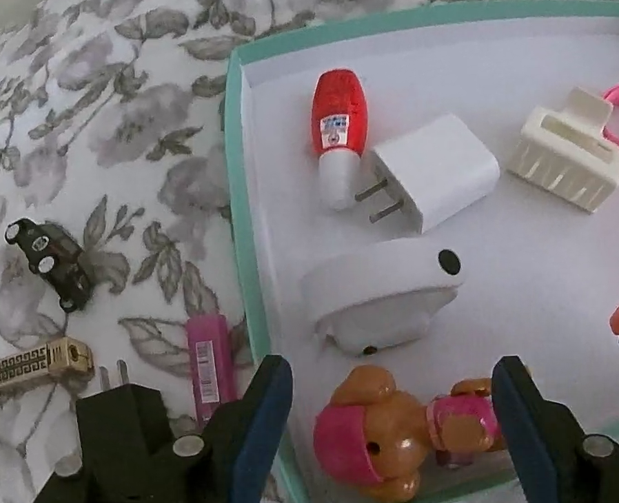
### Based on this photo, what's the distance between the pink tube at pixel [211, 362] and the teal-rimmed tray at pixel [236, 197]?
About 7.0 cm.

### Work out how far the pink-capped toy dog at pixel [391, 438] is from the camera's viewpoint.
I'd say 12.3 cm.

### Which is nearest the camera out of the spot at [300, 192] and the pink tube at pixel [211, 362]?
The pink tube at pixel [211, 362], by the look of it.

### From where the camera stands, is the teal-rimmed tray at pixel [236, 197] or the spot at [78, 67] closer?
the teal-rimmed tray at pixel [236, 197]

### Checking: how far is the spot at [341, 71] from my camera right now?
It's about 20.2 cm away.

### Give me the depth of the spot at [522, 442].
About 8.1 cm.

